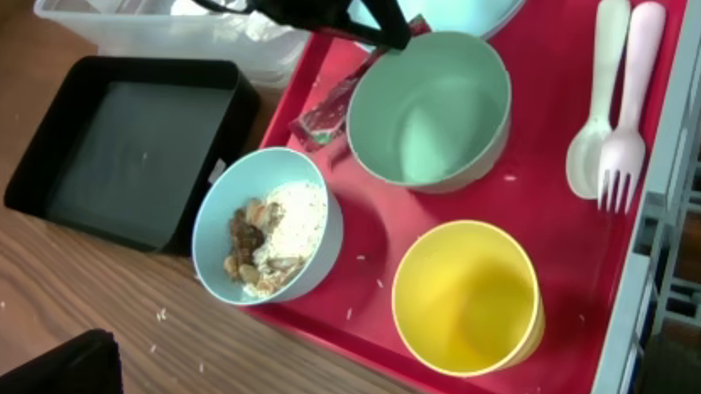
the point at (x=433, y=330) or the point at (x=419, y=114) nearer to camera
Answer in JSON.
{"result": "point at (x=433, y=330)"}
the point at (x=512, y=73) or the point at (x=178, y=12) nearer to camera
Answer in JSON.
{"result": "point at (x=512, y=73)"}
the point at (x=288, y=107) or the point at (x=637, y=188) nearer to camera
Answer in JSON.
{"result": "point at (x=637, y=188)"}
